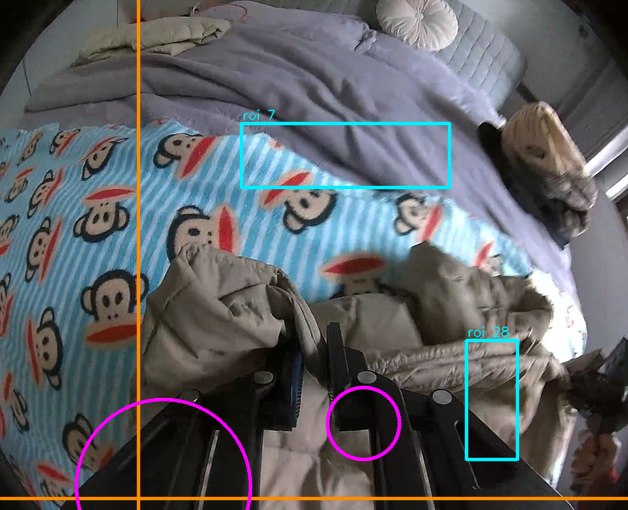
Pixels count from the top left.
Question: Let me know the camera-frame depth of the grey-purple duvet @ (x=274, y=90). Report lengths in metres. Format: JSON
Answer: {"estimate_m": 0.289}

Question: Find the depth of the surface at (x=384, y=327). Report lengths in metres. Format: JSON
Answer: {"estimate_m": 0.183}

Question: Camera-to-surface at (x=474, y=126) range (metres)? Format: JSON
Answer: {"estimate_m": 0.512}

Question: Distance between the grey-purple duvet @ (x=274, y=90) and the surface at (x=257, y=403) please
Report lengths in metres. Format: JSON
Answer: {"estimate_m": 0.384}

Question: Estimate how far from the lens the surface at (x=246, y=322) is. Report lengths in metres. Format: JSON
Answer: {"estimate_m": 0.093}

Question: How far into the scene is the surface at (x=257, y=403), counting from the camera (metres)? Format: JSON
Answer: {"estimate_m": 0.066}

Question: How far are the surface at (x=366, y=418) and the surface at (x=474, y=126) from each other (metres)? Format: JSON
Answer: {"estimate_m": 0.790}

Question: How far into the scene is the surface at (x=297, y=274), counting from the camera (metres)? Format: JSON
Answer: {"estimate_m": 0.224}

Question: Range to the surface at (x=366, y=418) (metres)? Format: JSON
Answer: {"estimate_m": 0.065}

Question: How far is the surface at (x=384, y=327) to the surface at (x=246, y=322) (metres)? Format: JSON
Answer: {"estimate_m": 0.125}

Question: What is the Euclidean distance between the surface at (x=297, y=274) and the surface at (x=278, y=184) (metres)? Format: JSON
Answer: {"estimate_m": 0.098}

